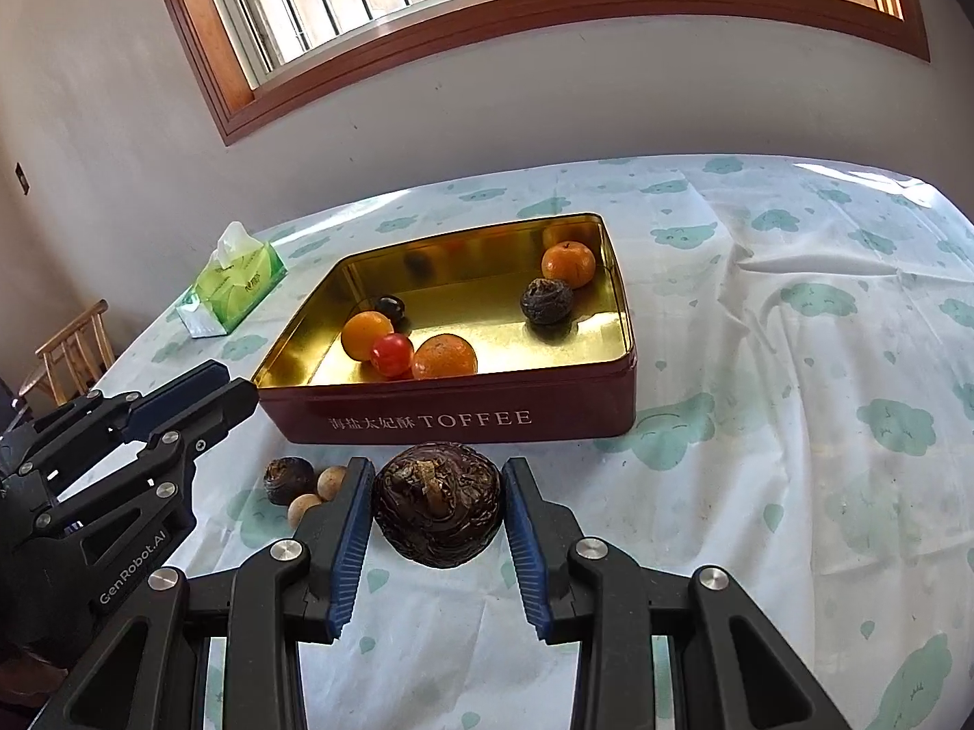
> From this photo, how wide is the small dark round fruit at (547, 300)? No need to be exact.
approximately 36 mm
> What's farther from the viewpoint: the red tomato or the dark wrinkled fruit at (437, 497)?
the red tomato
